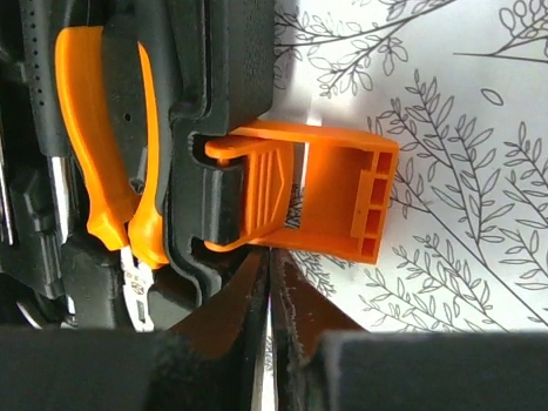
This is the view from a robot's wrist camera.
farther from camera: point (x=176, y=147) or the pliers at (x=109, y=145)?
the pliers at (x=109, y=145)
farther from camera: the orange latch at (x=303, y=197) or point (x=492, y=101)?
the orange latch at (x=303, y=197)
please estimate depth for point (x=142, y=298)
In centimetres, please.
15.9cm
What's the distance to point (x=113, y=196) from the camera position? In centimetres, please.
14.5cm
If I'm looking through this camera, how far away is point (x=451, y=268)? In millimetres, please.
129mm
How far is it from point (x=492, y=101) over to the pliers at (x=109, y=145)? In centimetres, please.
10.9cm
